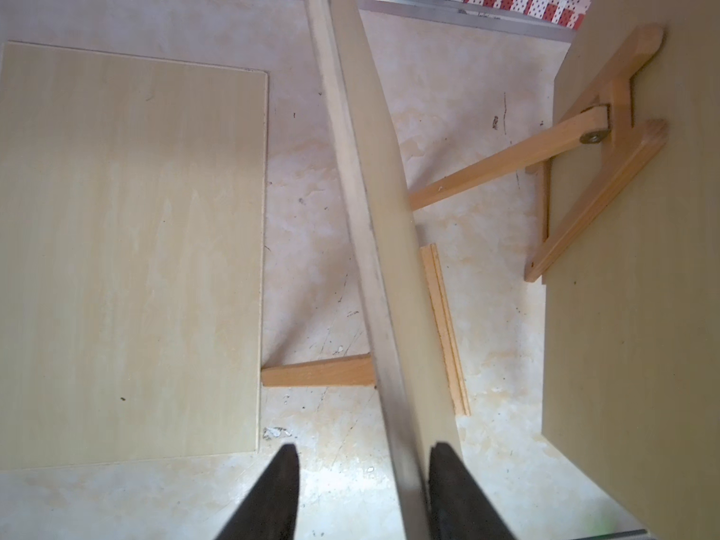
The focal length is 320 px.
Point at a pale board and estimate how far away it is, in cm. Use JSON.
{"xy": [114, 328], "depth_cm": 35.7}
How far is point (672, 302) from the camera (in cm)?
19.3
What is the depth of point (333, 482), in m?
0.386
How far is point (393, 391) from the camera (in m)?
0.085
